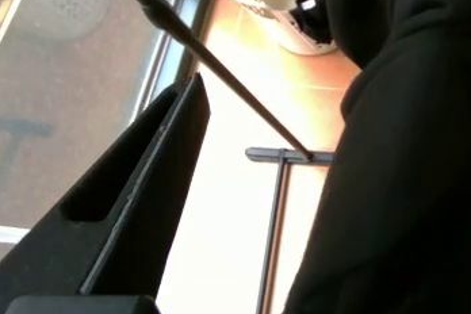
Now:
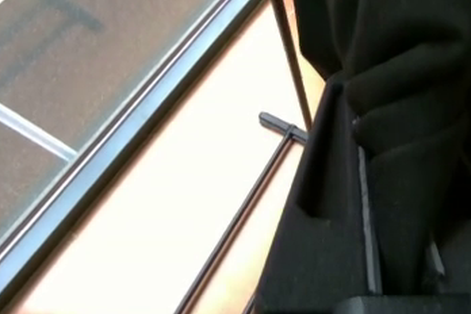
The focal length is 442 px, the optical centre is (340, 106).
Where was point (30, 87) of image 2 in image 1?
[25, 197]
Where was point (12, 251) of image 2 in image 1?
out of view
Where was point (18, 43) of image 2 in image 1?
out of view
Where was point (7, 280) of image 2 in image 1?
out of view
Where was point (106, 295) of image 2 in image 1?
out of view
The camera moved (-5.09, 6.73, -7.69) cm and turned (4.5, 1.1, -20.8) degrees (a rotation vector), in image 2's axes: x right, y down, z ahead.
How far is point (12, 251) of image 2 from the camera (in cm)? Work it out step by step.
Match in image 1: out of view, so can't triangulate
Depth by eye ≈ 124.5 cm
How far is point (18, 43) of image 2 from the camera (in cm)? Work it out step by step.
Match in image 1: out of view, so can't triangulate
Depth by eye ≈ 112.2 cm
